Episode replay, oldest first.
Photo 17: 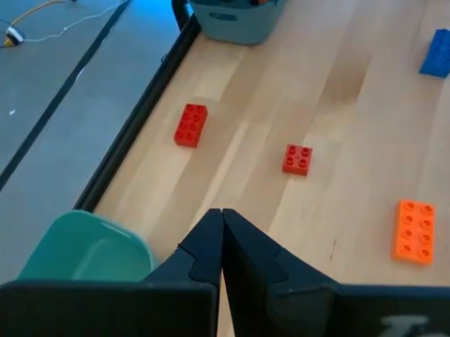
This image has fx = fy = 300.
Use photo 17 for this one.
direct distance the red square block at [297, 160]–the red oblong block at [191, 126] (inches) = 6
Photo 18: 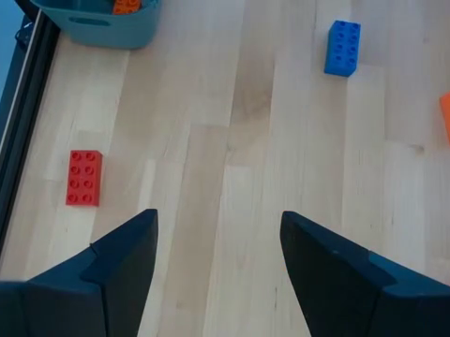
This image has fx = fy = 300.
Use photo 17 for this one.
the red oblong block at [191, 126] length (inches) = 3
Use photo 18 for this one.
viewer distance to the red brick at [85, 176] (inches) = 14
